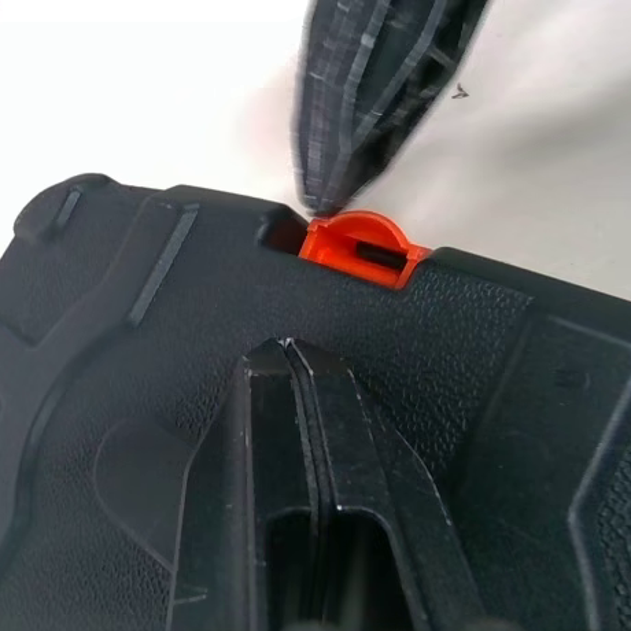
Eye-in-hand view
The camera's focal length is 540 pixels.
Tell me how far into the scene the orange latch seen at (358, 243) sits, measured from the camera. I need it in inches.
4.8

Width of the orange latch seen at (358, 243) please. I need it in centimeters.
1.4

